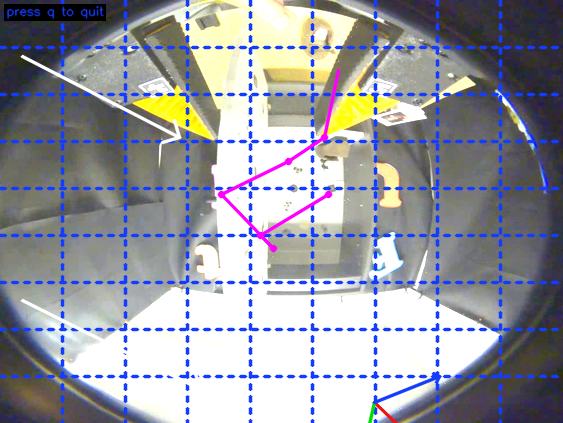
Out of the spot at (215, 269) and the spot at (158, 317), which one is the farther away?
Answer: The spot at (158, 317)
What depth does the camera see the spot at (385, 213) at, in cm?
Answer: Roughly 91.6 cm
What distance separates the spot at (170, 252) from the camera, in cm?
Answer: Roughly 95.5 cm
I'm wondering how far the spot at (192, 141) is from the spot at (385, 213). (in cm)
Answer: Roughly 112.8 cm
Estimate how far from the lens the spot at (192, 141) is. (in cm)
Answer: Roughly 85.5 cm
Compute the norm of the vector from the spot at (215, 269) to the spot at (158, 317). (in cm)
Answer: Roughly 95.2 cm
